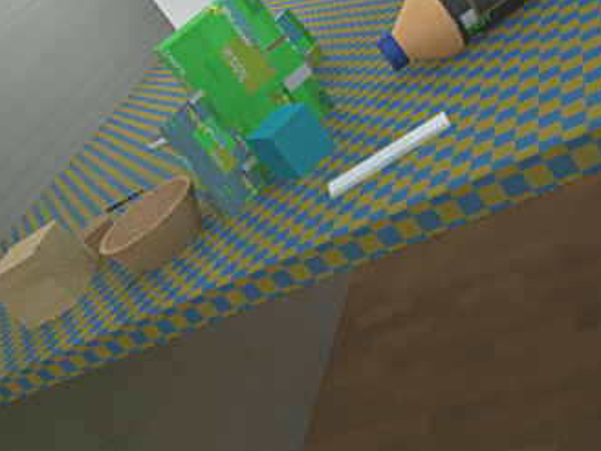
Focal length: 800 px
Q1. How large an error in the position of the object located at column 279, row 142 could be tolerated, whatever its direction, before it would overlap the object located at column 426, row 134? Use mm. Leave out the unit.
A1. 54

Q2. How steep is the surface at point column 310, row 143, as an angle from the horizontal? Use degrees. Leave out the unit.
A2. 90

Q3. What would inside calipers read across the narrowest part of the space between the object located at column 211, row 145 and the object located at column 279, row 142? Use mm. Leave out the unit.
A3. 10

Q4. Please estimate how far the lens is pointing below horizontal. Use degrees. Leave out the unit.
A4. 23

